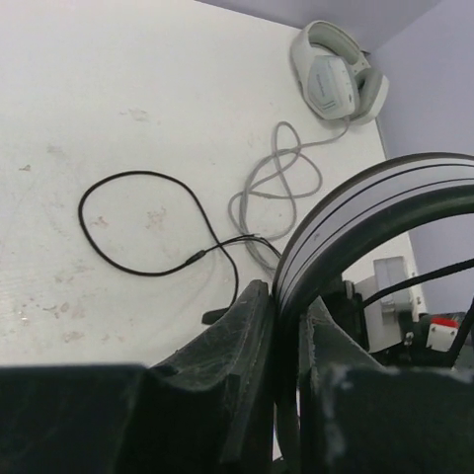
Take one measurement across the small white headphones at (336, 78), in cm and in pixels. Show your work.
True span ≈ 19.7 cm
Endpoints: (299, 34), (371, 119)
Span in the image = √((371 - 299)² + (119 - 34)²) = 111 px
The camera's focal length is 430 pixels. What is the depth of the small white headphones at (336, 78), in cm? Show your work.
Distance = focal length · true span / span in the image = 430 · 19.7 / 111 = 76.3 cm
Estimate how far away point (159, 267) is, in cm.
54.2
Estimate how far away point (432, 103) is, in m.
0.877
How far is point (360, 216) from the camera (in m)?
0.106
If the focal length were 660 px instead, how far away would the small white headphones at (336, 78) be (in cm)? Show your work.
Distance = focal length · true span / span in the image = 660 · 19.7 / 111 = 117.1 cm
